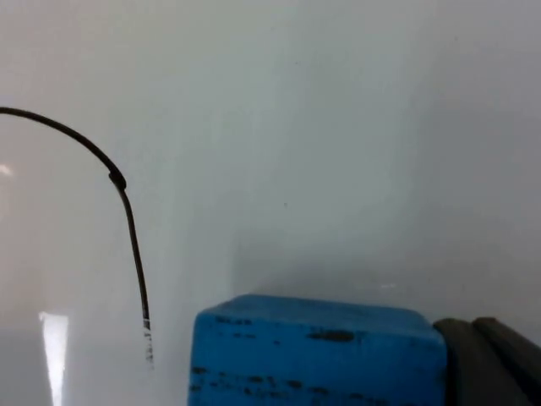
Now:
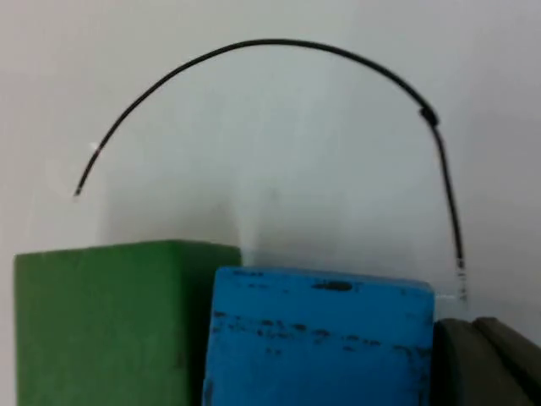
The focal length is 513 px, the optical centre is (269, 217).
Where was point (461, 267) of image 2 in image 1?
[149, 327]
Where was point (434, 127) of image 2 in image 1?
[123, 190]
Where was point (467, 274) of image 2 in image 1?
[154, 333]
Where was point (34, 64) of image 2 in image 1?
out of view
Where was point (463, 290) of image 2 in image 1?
[151, 349]
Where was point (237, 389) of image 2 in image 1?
out of view
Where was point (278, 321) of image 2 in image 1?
moved
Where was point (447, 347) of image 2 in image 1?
on the gripper
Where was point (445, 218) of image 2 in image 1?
[133, 280]
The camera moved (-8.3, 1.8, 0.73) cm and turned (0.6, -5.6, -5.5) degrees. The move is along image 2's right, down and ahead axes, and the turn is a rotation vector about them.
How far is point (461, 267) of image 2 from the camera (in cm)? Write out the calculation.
In image 1: (149, 327)
Lens distortion: small
Without the rotation = (149, 327) rotated by (-0.6, 5.6, 5.5) degrees = (191, 321)
Parallax in x = 191 - 461 = -270 px
Pixels from centre = 191 - 269 = -78 px
Depth = (focal length * move right - pixels from centre * move ahead) / parallax = (513 * (-8.3) - (-78) * 0.73) / (-270) = (-4257.9 - (-56.94)) / (-270) = -4200.96 / (-270) = 15.6 cm
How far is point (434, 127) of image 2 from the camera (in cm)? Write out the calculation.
In image 1: (123, 190)
Lens distortion: small
Without the rotation = (123, 190) rotated by (-0.6, 5.6, 5.5) degrees = (179, 185)
Parallax in x = 179 - 434 = -255 px
Pixels from centre = 179 - 269 = -90 px
Depth = (focal length * move right - pixels from centre * move ahead) / parallax = (513 * (-8.3) - (-90) * 0.73) / (-255) = (-4257.9 - (-65.7)) / (-255) = -4192.2 / (-255) = 16.4 cm
